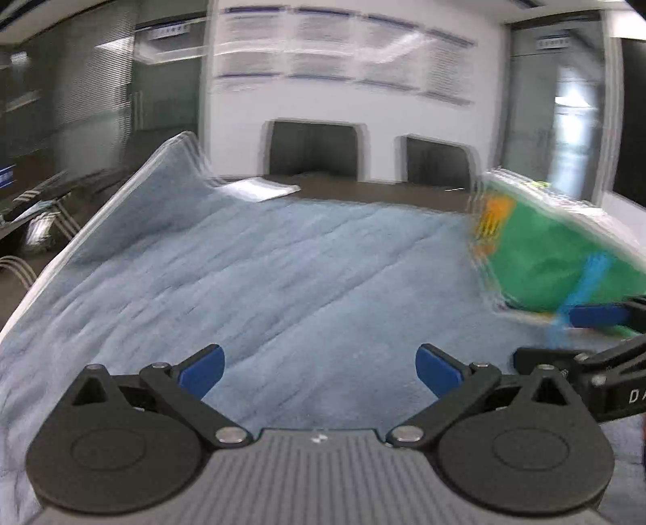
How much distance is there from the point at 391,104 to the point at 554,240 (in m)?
2.929

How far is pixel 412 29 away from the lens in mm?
2209

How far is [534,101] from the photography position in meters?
2.182

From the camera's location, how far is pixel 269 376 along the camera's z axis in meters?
0.210

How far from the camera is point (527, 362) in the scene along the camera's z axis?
0.145 meters

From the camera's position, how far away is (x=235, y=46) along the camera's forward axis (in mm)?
2304

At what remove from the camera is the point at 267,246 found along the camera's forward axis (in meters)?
0.405

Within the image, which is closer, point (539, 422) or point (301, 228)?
point (539, 422)

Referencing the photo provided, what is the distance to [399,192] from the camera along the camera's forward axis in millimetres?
897

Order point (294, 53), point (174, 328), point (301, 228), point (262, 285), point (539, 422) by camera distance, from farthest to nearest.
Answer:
1. point (294, 53)
2. point (301, 228)
3. point (262, 285)
4. point (174, 328)
5. point (539, 422)

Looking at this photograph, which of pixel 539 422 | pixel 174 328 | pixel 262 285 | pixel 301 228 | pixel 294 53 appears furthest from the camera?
pixel 294 53

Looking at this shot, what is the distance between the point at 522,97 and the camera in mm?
2322

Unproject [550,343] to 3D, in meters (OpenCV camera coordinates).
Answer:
(0.241, 0.073, 0.250)

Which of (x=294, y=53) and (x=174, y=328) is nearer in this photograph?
(x=174, y=328)

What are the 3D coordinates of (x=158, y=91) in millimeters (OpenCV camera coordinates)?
(-1826, -2027, 2501)

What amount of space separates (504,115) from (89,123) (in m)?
4.884

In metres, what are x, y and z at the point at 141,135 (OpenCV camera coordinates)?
(-1.172, -0.891, 1.525)

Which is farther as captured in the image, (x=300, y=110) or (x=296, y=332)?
(x=300, y=110)

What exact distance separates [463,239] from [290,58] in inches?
112.62

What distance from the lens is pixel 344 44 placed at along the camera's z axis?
2318mm

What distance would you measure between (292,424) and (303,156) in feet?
4.418

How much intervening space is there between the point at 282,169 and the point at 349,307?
1.200 meters

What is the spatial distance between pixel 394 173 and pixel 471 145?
96.9cm
